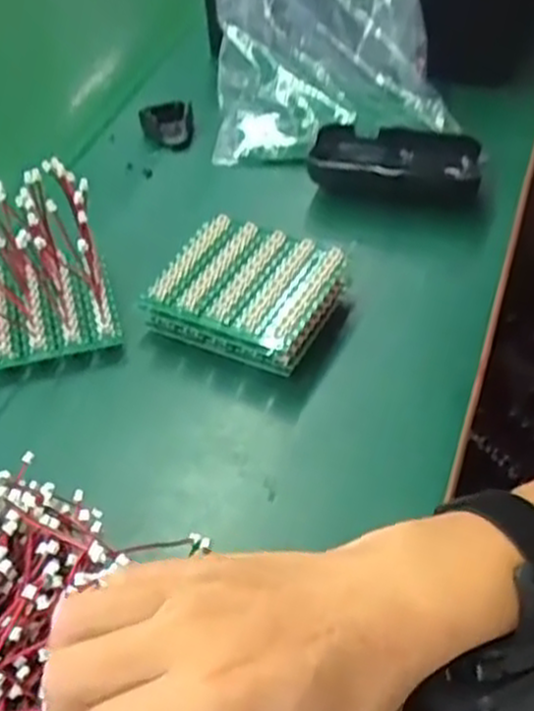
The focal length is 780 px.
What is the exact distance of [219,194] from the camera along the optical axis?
56.4 cm

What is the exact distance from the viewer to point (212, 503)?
365 mm

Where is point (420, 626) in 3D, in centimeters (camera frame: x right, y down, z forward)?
(5.0, 8.8, 24.1)

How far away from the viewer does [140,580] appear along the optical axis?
10.03 inches

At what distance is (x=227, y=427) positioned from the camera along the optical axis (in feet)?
1.313

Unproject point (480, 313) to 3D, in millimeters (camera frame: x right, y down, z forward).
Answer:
(133, -25, 486)

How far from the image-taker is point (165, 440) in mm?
401

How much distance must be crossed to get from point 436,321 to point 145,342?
174mm

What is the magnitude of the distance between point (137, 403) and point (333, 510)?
0.123 m

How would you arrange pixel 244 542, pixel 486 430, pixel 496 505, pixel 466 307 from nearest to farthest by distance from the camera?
pixel 496 505, pixel 244 542, pixel 466 307, pixel 486 430

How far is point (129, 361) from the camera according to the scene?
447mm

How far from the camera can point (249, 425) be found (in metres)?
0.397

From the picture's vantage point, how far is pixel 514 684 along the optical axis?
27.0 centimetres

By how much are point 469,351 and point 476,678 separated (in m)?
0.249

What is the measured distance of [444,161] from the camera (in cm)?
53.1

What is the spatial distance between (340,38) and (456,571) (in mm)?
445

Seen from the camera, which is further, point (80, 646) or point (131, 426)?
point (131, 426)

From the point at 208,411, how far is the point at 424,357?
147 millimetres

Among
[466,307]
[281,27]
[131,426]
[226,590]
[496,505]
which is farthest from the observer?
[281,27]

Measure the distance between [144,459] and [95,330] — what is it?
0.085m

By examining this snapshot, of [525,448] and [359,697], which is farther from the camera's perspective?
[525,448]

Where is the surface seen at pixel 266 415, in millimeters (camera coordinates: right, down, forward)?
(0, 32, 400)

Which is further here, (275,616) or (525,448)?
(525,448)
